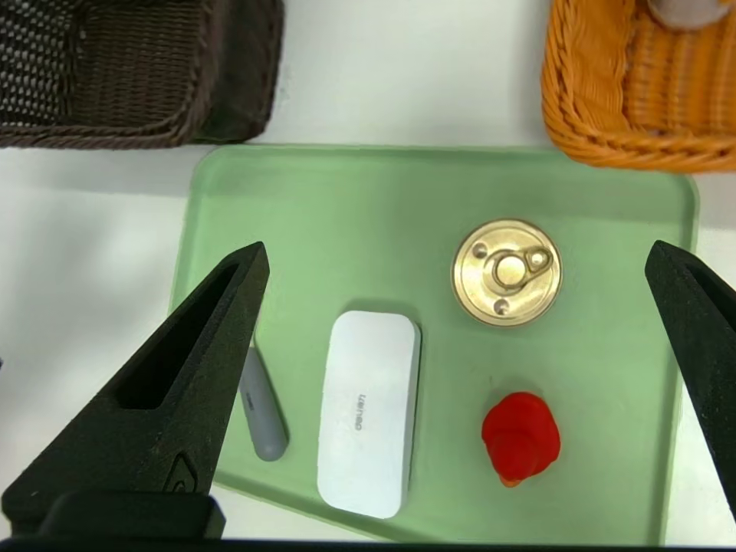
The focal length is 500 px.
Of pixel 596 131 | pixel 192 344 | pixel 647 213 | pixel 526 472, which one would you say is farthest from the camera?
pixel 647 213

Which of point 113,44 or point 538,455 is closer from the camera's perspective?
point 538,455

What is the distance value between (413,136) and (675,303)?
29.0 centimetres

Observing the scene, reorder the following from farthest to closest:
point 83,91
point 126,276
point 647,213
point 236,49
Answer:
point 83,91 > point 126,276 > point 236,49 > point 647,213

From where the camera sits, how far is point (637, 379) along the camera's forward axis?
0.281 metres

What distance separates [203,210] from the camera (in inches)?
17.32

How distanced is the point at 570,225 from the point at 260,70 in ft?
0.852

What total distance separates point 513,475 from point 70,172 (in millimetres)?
504

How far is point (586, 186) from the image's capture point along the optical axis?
0.306 meters

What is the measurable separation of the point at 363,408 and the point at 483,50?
0.864ft

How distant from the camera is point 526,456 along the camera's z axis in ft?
0.877

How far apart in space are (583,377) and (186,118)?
0.296 m

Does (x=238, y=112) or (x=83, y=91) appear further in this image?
(x=83, y=91)

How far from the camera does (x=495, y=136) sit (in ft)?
1.111

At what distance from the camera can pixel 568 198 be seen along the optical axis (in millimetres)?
311

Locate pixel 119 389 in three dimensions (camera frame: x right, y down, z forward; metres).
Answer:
(-0.037, 0.017, 0.078)

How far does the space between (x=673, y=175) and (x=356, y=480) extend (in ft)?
0.895

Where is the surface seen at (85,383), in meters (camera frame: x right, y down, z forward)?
(-0.258, 0.099, 0.478)

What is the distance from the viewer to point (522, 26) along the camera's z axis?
34.2cm

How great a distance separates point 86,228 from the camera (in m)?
0.504

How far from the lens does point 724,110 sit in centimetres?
27.4

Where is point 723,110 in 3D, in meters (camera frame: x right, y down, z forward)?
(0.210, -0.098, 0.274)

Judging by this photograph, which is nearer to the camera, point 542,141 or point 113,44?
point 542,141
